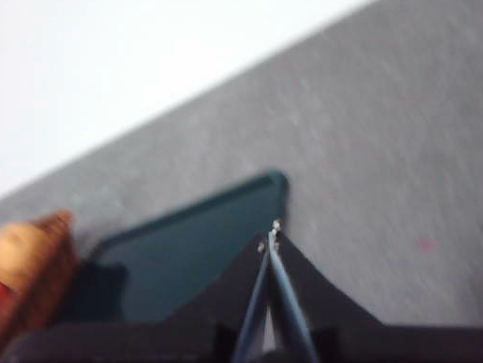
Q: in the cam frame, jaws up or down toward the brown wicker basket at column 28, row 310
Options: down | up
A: down
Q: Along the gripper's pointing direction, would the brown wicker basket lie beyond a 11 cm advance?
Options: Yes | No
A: Yes
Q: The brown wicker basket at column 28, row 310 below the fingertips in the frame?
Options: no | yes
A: yes
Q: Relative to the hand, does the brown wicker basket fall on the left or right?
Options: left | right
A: left
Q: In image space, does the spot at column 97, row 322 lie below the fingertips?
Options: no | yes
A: yes
